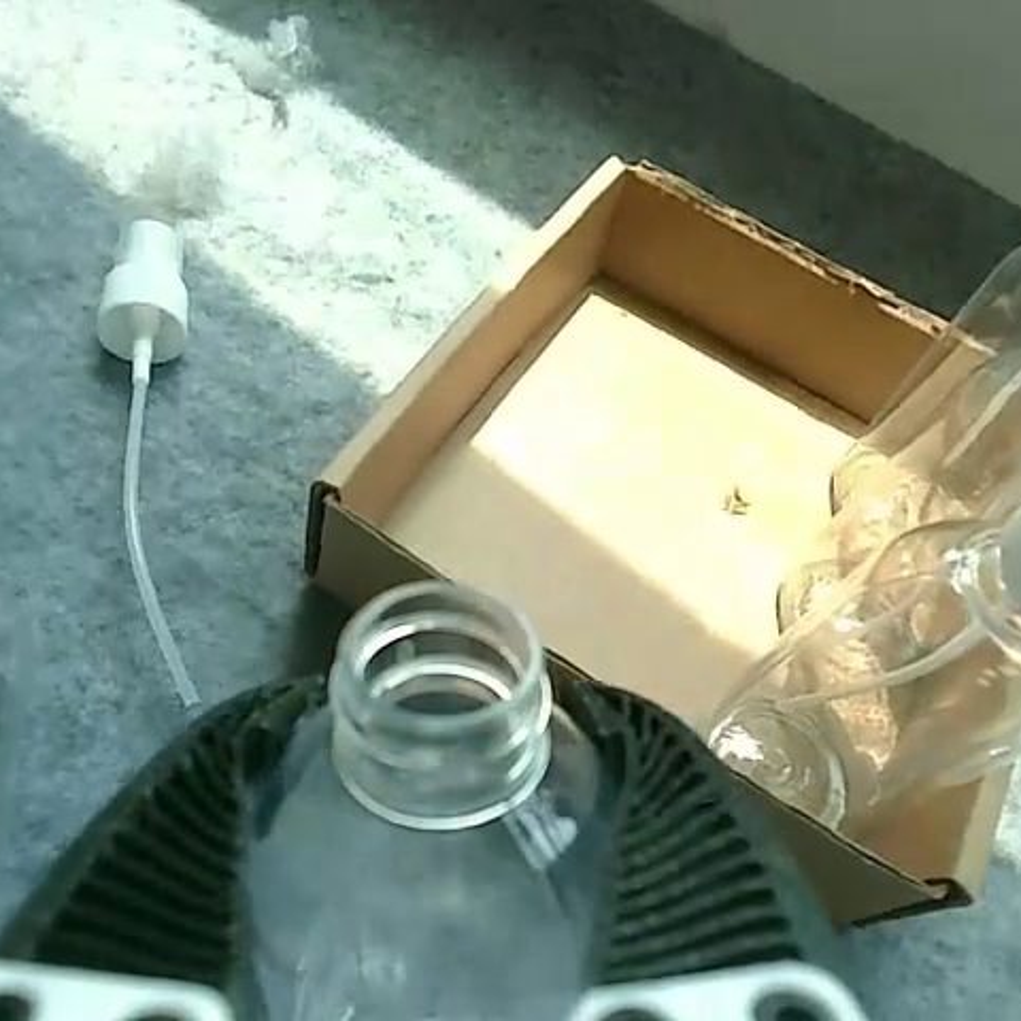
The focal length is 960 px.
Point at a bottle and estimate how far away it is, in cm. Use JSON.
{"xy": [960, 654], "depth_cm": 15.9}
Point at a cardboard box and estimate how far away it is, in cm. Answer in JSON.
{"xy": [615, 441], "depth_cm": 27.7}
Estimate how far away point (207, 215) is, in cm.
29.8
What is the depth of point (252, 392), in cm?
26.5
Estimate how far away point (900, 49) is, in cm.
37.5
